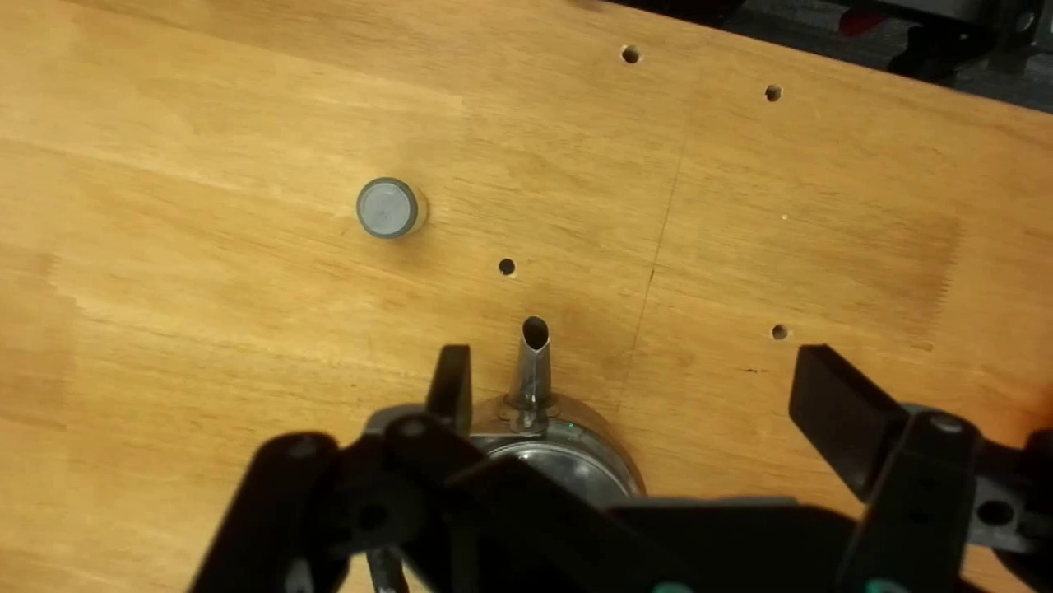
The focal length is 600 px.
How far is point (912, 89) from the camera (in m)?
0.334
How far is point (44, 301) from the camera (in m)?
0.333
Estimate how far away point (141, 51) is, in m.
0.323
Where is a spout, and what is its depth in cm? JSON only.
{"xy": [528, 398], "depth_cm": 28.8}
